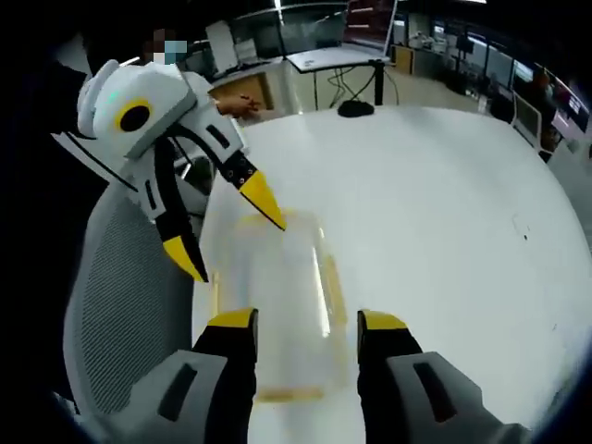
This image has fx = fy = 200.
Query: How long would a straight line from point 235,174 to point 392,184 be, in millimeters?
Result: That's roughly 252 millimeters.
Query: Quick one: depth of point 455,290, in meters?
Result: Roughly 0.183 meters.
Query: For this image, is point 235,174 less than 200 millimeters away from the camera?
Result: yes
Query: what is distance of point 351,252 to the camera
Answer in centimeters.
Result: That's 24.1 centimeters.
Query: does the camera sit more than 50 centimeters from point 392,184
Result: no
